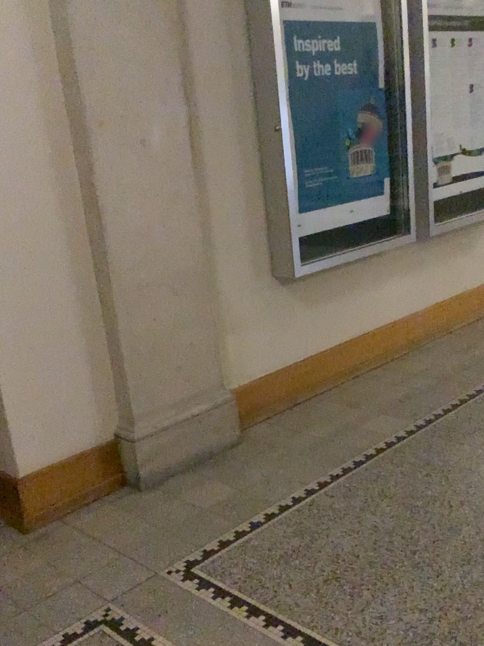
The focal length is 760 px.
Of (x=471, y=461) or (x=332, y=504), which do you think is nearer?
(x=332, y=504)

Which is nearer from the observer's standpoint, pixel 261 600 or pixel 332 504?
pixel 261 600

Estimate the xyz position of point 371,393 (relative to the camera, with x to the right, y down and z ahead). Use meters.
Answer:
(0.72, 0.39, 4.15)

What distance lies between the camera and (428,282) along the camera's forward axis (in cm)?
490

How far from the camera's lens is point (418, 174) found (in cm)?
456

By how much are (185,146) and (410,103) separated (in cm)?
171

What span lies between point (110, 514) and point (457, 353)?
8.15 ft

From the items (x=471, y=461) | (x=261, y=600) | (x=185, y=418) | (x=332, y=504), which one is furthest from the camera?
(x=185, y=418)

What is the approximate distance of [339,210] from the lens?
4.16m

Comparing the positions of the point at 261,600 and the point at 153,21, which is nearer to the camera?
the point at 261,600

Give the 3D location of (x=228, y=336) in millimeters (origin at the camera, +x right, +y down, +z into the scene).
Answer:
(-67, 65, 3833)

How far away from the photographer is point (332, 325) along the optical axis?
4367 millimetres

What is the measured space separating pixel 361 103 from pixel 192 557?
2.63 meters

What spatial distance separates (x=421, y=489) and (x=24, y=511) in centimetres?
160

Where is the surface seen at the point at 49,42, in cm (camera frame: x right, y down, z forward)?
(-73, -107, 295)

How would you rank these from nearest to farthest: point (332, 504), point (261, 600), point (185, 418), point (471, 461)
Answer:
point (261, 600) → point (332, 504) → point (471, 461) → point (185, 418)

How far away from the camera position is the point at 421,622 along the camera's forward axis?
7.34 ft

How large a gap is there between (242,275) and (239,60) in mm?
1033

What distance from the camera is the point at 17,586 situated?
268 cm

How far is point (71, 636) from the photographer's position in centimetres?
237

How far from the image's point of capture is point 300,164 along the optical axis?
393 centimetres

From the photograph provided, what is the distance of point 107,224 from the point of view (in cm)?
311

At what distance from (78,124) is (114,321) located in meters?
0.80
